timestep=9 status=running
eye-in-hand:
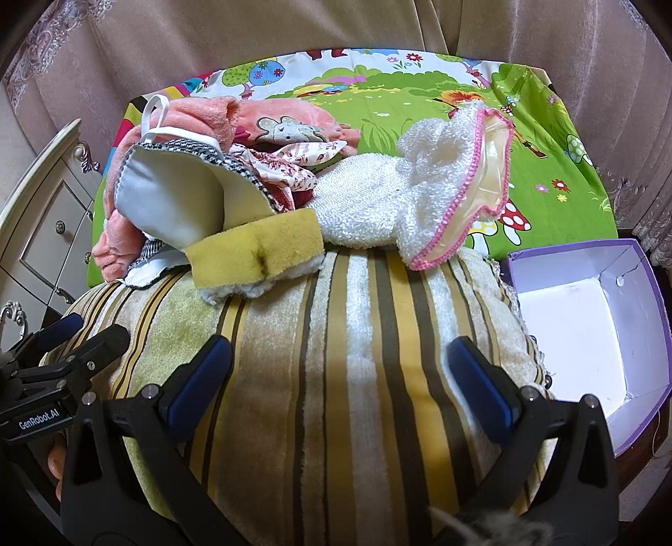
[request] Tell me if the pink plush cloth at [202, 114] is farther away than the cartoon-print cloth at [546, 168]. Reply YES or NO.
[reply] NO
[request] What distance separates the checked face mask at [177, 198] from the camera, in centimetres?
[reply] 10.4
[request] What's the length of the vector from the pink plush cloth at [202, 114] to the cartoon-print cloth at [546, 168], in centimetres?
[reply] 43.1
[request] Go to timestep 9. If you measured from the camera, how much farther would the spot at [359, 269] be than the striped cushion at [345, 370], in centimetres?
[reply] 4.6
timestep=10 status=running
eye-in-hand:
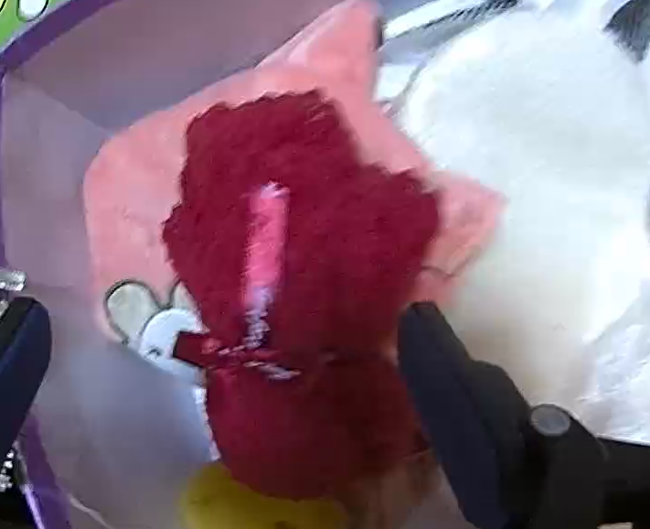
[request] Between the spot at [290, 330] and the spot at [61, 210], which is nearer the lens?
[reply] spot at [290, 330]
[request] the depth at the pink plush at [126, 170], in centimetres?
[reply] 22.4
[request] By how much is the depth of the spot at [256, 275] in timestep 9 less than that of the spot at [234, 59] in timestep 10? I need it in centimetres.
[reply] 13.0
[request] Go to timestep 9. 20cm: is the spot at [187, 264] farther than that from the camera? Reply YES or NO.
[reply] NO
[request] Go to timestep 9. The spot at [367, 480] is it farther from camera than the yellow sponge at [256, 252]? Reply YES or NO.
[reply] NO
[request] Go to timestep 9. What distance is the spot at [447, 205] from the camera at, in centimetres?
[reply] 10.4
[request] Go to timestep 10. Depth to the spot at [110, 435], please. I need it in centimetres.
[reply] 19.5
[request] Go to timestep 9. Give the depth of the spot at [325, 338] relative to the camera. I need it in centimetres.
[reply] 10.4
